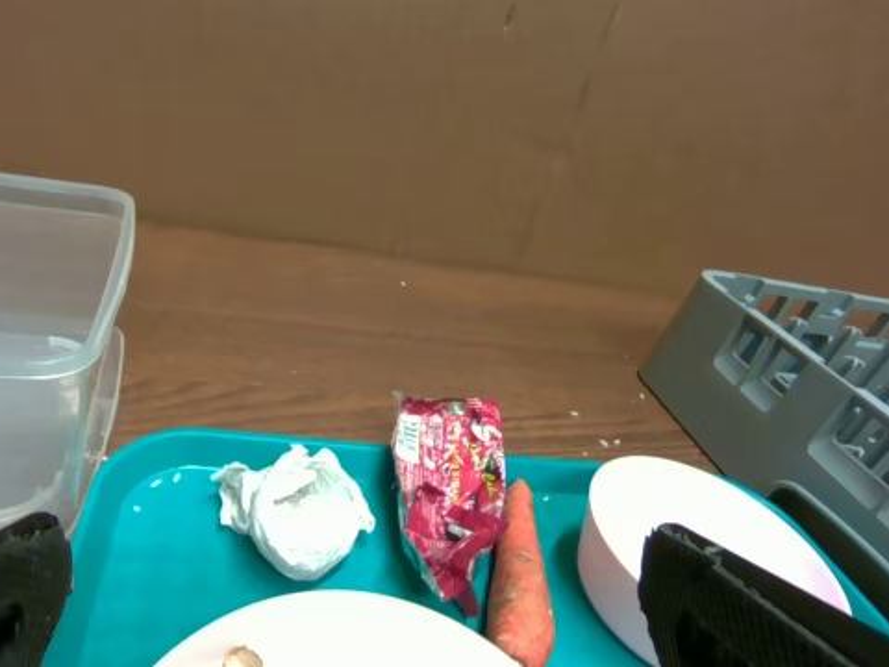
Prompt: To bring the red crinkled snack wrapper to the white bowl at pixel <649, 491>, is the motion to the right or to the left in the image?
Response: right

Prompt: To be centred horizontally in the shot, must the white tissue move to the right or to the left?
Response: right

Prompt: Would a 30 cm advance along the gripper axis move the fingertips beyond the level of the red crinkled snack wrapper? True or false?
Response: true

